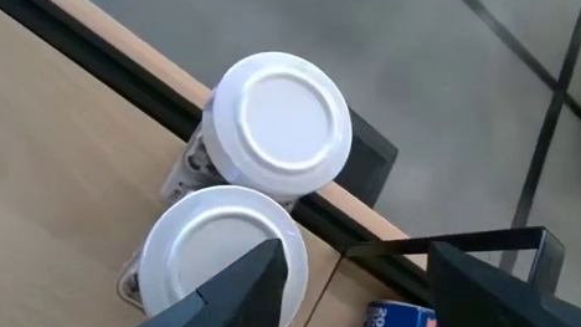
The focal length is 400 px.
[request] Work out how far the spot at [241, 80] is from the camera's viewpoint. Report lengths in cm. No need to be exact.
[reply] 12 cm
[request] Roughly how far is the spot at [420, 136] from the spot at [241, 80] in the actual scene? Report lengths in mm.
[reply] 1360 mm
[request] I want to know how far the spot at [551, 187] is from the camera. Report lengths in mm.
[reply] 1604 mm
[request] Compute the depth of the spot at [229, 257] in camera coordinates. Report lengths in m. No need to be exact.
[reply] 0.10 m
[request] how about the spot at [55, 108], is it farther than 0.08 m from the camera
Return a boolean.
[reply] true
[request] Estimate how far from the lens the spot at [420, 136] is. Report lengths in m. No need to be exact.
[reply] 1.39 m
